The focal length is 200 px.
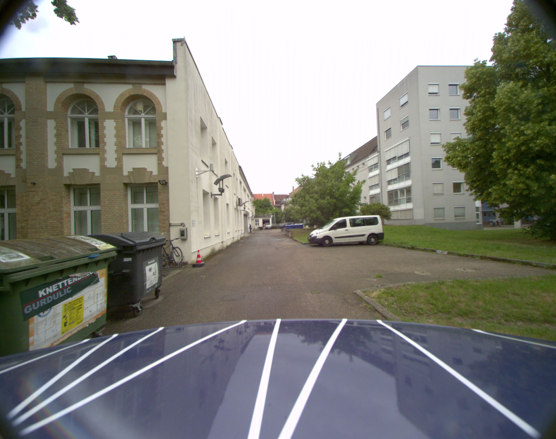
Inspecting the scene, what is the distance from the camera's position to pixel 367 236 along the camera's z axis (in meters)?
12.4

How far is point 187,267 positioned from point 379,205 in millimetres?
25204

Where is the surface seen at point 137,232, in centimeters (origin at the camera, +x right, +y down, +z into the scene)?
(-593, 45, 817)

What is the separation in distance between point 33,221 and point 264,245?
11186mm

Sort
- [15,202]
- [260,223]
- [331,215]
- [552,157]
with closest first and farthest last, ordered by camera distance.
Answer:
[15,202]
[552,157]
[331,215]
[260,223]

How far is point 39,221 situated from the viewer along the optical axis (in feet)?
23.4

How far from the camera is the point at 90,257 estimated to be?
8.12 feet

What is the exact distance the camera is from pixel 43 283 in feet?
5.78

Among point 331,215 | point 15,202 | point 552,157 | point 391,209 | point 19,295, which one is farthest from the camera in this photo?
point 391,209

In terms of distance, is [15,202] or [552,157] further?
[552,157]

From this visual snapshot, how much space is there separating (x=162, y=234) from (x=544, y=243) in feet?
61.4

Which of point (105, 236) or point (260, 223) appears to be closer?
point (105, 236)

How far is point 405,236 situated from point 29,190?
72.2ft

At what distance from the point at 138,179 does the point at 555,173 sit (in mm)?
17360

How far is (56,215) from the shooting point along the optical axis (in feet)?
23.8

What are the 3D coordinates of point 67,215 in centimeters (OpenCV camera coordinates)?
(-810, -25, 746)

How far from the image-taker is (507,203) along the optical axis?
30.9 feet

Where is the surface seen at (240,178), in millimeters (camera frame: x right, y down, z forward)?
(-5007, -5704, 25707)

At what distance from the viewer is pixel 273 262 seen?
27.1ft

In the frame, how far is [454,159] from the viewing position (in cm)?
1149

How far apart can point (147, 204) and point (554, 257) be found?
51.1 feet

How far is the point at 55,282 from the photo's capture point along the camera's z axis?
6.13 ft

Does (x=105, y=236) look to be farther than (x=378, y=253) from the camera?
No
